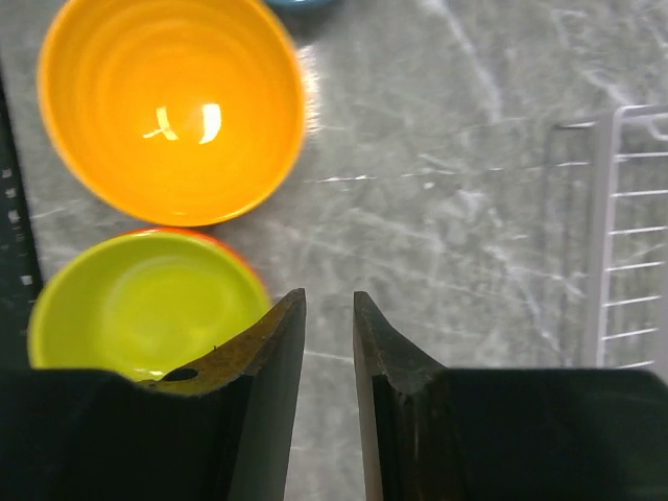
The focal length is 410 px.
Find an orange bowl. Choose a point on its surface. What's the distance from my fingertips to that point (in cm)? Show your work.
Where the fingertips would meet: at (327, 299), depth ≈ 14.9 cm
Orange bowl: at (172, 98), depth ≈ 23.3 cm
Ahead = object depth - fingertip depth = 23.3 - 14.9 = 8.4 cm
Right of the fingertips ≈ -9.1 cm
Down from the fingertips ≈ -10.4 cm
Distance = √(ahead² + right² + down²) = √(8.4² + (-9.1)² + (-10.4)²) = 16.2 cm
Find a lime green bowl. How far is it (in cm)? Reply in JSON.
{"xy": [149, 300], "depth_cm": 24.4}
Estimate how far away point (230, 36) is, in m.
0.218
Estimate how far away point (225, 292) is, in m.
0.247
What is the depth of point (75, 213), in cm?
24.8
